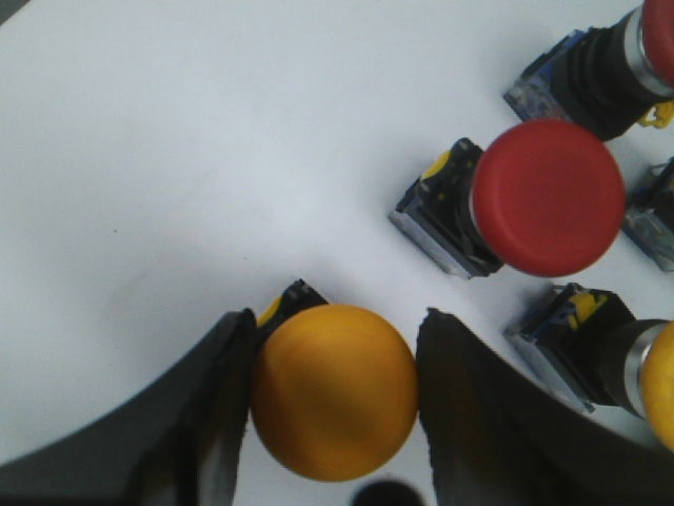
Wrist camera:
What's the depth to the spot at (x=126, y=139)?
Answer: 18.4 centimetres
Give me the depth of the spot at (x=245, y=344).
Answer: 11.5 centimetres
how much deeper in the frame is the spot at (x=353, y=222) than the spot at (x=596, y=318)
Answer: 2.9 centimetres
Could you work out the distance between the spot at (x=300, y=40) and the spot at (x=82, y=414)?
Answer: 15.3 centimetres
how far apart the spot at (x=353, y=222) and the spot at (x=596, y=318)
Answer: 8.7 centimetres
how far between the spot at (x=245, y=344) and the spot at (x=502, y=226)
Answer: 6.5 centimetres
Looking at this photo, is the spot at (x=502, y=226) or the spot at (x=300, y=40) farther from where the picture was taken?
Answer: the spot at (x=300, y=40)
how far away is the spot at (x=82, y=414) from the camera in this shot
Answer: 17.5 centimetres
